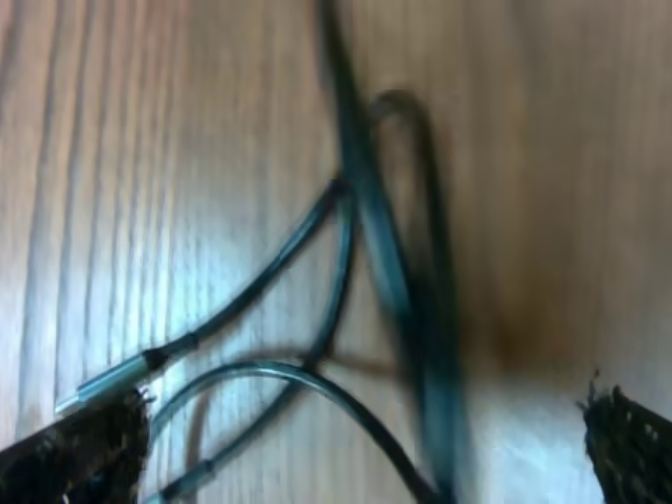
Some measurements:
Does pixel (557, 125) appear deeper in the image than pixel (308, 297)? No
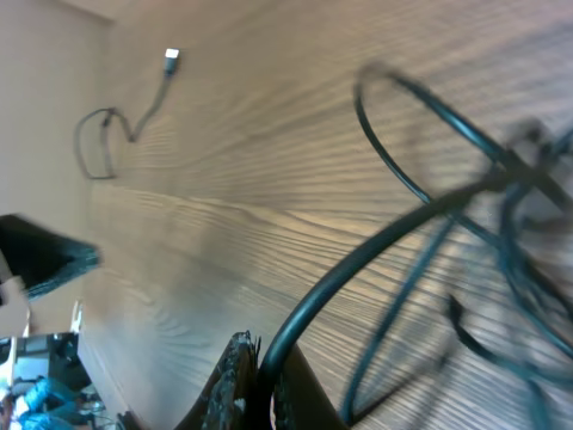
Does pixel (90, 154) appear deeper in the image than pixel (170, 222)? Yes
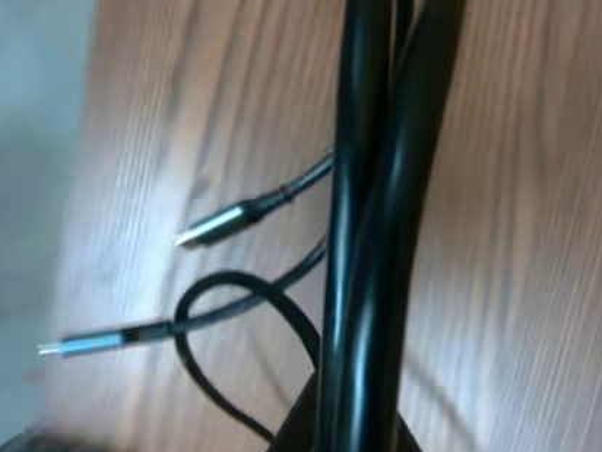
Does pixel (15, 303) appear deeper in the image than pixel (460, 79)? Yes
